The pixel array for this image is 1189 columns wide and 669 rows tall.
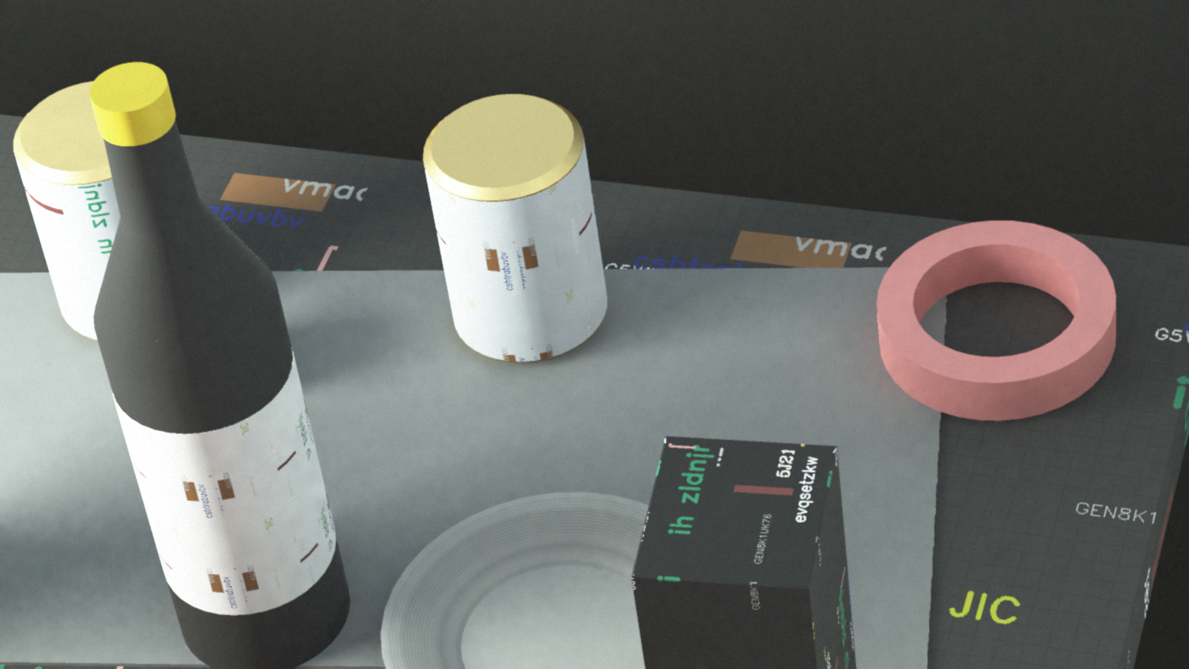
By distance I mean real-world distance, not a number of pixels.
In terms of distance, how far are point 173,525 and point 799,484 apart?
0.304 meters

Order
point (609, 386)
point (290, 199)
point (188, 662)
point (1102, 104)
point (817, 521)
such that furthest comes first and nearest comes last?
point (1102, 104), point (290, 199), point (609, 386), point (188, 662), point (817, 521)

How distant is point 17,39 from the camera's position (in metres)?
2.144

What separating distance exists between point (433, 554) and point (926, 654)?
222 mm

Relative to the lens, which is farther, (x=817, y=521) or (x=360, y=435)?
(x=360, y=435)

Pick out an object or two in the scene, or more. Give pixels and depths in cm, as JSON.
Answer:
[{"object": "can", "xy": [516, 227], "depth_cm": 155.6}]

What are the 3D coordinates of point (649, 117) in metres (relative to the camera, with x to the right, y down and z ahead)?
(0.033, -0.129, 2.037)

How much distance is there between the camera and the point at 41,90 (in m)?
2.170

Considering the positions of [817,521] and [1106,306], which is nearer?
[817,521]

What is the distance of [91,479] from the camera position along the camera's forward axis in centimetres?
159.5

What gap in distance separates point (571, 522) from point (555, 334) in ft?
0.383

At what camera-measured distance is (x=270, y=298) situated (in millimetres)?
1386

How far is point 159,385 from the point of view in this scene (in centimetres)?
137.5

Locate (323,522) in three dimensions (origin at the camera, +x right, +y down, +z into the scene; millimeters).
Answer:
(-116, 81, 1469)

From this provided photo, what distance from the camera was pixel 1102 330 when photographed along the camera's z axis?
1.558 metres

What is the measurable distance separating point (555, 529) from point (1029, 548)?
8.22 inches

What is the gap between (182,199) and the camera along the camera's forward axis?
52.87 inches

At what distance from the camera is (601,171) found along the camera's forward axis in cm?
207.9
